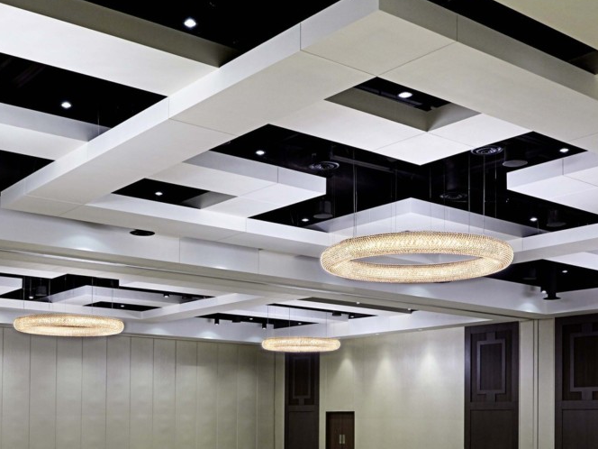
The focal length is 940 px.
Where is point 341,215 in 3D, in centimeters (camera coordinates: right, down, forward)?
(61, -12, 1365)

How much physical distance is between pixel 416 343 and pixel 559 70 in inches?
686

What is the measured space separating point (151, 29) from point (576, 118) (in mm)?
3621

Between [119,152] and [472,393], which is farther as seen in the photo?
[472,393]

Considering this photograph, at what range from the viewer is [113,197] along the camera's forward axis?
38.1 feet

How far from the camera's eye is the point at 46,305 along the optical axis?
2191 cm

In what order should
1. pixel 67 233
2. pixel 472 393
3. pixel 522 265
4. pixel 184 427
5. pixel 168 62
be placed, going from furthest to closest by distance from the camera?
pixel 184 427, pixel 472 393, pixel 522 265, pixel 67 233, pixel 168 62

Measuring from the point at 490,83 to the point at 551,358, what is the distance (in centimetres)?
1486

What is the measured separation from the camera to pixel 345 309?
901 inches

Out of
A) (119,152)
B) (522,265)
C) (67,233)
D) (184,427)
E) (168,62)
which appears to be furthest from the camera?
(184,427)

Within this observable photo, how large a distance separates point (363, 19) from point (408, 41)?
0.46 m

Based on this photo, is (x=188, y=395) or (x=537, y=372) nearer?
(x=537, y=372)

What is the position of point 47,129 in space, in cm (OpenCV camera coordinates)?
(-252, -95, 926)

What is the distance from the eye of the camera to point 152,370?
86.0ft

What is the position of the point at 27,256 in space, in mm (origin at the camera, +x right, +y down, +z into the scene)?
(-4036, 473, 13693)

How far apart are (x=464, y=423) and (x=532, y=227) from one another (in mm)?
9399

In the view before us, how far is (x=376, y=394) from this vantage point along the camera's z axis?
25240 mm

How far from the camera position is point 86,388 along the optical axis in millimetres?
24845

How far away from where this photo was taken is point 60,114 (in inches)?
371

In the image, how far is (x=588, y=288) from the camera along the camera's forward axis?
19.8 m

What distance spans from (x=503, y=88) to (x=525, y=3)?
1.86 metres

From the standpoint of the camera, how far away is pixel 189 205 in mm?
12567

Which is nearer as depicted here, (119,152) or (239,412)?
(119,152)
